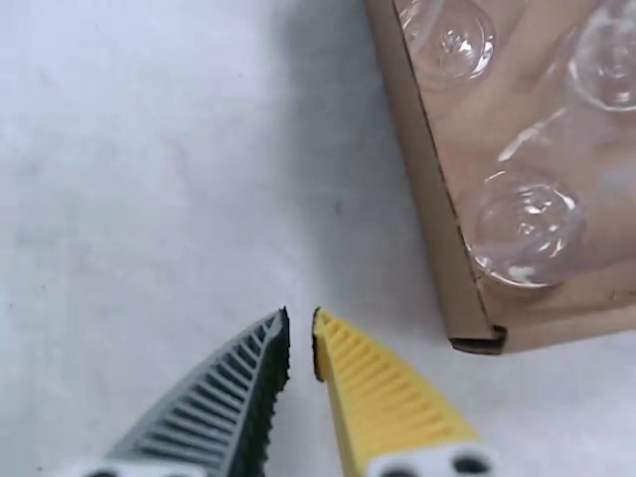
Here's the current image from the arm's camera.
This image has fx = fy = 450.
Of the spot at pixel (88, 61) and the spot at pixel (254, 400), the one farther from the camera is the spot at pixel (88, 61).
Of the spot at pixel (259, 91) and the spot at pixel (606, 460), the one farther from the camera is the spot at pixel (259, 91).
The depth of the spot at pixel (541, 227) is sixteen centimetres.
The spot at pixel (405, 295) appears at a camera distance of sixteen centimetres.
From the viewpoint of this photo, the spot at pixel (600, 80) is seventeen centimetres away.
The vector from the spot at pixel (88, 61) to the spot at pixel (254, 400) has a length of sixteen centimetres.
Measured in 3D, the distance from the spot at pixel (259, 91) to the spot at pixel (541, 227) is twelve centimetres.
